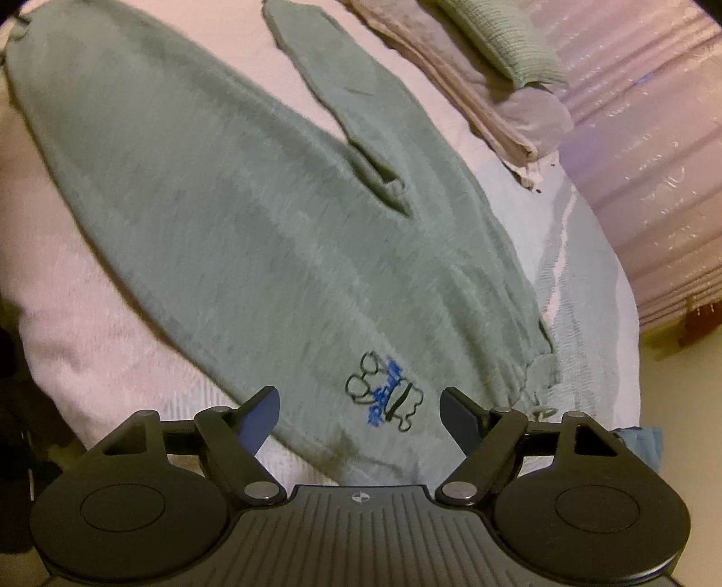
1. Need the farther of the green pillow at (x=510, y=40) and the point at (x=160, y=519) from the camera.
the green pillow at (x=510, y=40)
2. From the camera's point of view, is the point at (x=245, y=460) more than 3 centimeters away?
yep
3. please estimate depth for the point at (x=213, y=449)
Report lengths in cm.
about 6.8 centimeters
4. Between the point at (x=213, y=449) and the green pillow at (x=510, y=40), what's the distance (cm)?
about 83.7 centimeters
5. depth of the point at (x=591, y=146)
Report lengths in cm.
about 118.8 centimeters
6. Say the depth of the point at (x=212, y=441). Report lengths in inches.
about 2.8 inches
